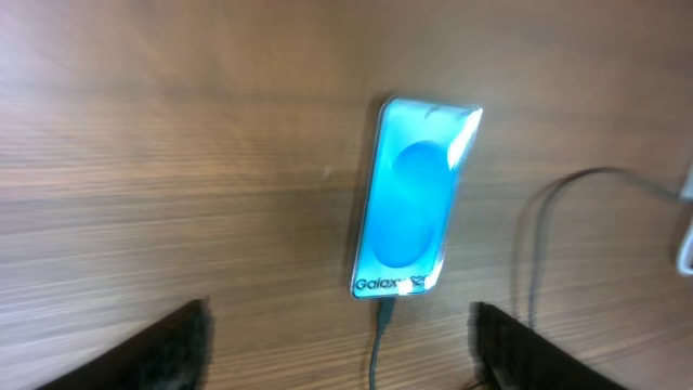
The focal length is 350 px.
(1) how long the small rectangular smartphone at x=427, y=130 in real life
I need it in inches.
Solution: approximately 5.7 inches
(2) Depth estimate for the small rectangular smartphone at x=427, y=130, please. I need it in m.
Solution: approximately 0.233 metres
